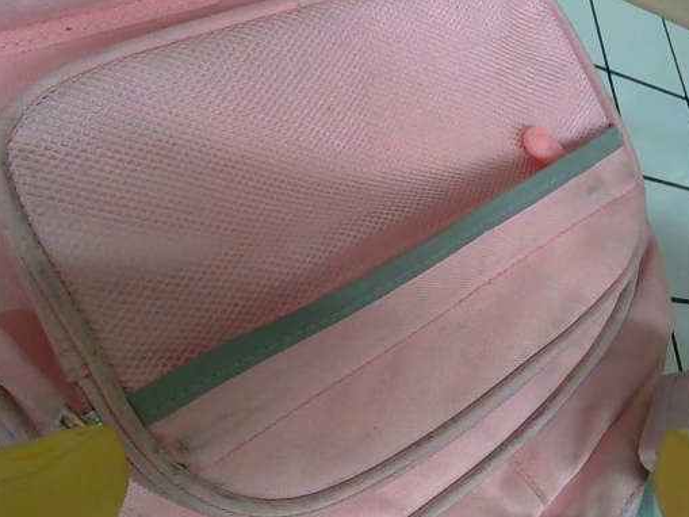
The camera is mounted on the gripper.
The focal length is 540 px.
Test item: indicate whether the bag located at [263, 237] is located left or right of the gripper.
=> left
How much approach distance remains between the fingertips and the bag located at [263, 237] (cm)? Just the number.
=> 7.4
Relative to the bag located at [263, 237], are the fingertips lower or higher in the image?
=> lower
